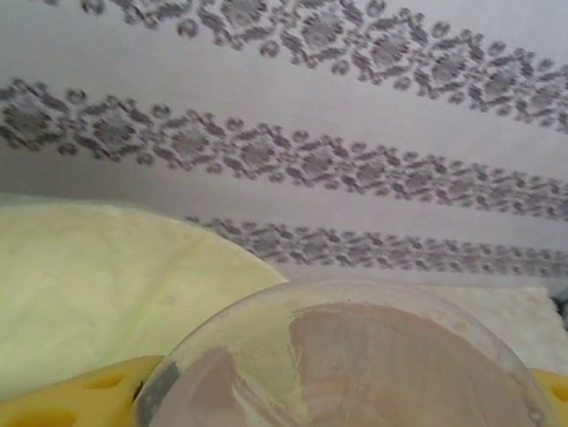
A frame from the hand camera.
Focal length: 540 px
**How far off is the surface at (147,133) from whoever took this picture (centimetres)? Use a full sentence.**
The surface at (147,133) is at a depth of 43.9 centimetres.

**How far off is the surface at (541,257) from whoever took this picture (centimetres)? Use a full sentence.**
The surface at (541,257) is at a depth of 75.6 centimetres.

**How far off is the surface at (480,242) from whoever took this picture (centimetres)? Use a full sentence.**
The surface at (480,242) is at a depth of 68.5 centimetres.

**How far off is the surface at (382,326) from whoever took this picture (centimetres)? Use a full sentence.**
The surface at (382,326) is at a depth of 8.6 centimetres.

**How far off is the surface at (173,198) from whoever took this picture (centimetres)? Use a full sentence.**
The surface at (173,198) is at a depth of 50.9 centimetres.

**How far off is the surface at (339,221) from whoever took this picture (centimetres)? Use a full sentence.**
The surface at (339,221) is at a depth of 59.0 centimetres.

